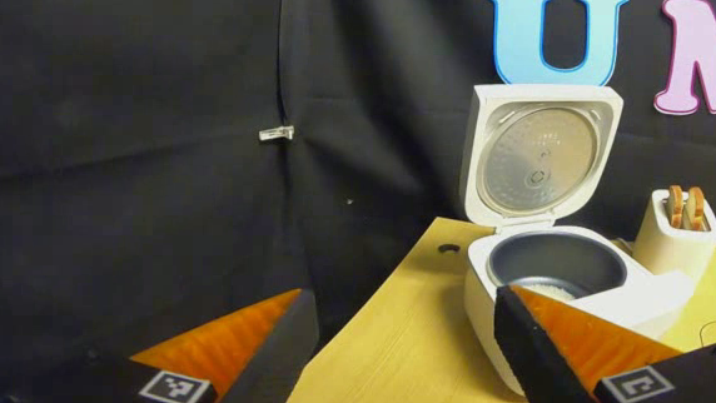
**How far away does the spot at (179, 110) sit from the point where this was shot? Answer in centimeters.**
around 71 centimeters

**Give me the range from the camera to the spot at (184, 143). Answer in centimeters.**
around 74 centimeters

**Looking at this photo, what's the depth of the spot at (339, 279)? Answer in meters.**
around 1.18 meters

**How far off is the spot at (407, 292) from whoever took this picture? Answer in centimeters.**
around 72 centimeters

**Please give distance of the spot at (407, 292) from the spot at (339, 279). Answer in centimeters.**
around 49 centimeters

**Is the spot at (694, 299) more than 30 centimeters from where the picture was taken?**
yes

